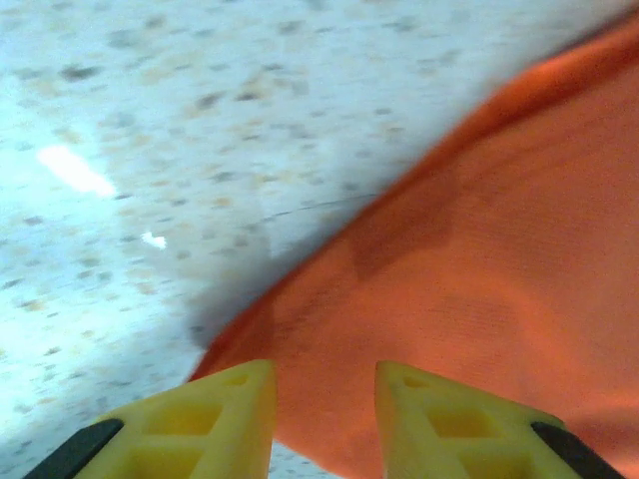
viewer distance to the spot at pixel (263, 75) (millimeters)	87
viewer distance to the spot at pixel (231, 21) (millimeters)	82
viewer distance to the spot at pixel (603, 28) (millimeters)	97
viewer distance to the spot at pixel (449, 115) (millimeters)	99
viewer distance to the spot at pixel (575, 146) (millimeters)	109
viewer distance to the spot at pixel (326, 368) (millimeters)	122
